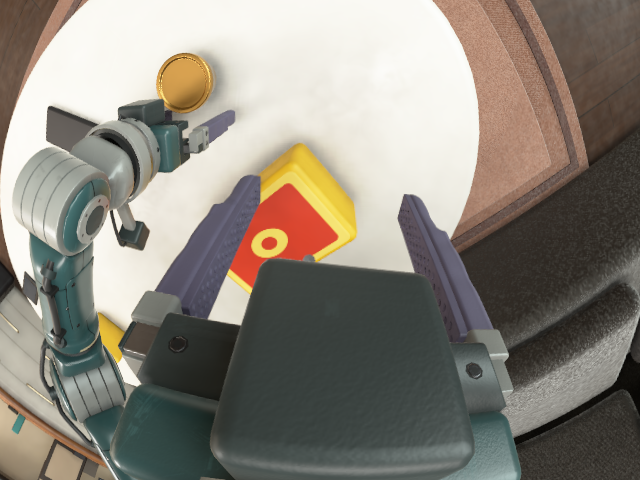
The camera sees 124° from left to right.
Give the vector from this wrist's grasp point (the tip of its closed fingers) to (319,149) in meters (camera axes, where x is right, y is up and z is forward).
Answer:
(-0.007, 0.093, 0.203)

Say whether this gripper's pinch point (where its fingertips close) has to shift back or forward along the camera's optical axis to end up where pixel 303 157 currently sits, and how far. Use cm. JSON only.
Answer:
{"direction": "forward", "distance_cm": 15.6}

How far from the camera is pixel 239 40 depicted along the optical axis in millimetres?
292

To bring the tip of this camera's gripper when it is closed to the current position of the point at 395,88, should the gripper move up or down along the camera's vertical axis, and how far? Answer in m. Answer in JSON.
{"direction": "up", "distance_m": 0.160}

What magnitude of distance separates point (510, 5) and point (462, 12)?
0.164m

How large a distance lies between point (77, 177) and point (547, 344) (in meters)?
0.900

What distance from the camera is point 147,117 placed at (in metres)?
0.205

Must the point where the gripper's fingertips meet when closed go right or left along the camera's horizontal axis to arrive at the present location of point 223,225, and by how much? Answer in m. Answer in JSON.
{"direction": "left", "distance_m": 0.046}

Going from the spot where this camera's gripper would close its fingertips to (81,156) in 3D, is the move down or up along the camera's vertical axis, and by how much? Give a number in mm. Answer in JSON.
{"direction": "up", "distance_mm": 35}

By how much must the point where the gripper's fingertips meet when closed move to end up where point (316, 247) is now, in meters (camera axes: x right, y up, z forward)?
(-0.011, -0.033, 0.180)

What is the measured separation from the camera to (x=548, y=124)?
0.684 m

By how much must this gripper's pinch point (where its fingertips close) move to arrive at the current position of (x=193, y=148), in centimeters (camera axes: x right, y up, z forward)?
(-12.1, 5.8, 7.6)

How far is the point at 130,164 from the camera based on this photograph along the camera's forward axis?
0.581 ft

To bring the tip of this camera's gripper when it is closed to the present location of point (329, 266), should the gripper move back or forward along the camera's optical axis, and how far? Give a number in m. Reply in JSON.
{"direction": "back", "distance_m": 0.116}

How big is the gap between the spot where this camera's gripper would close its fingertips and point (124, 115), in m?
0.195

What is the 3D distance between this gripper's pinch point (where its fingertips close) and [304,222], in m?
0.164

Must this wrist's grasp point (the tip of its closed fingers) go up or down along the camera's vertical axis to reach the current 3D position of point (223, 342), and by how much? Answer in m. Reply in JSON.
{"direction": "down", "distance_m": 0.047}

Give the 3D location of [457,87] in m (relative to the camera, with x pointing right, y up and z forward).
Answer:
(0.173, 0.192, 0.309)

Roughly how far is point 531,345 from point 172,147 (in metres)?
0.861

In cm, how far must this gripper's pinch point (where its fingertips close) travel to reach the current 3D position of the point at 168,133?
15.0
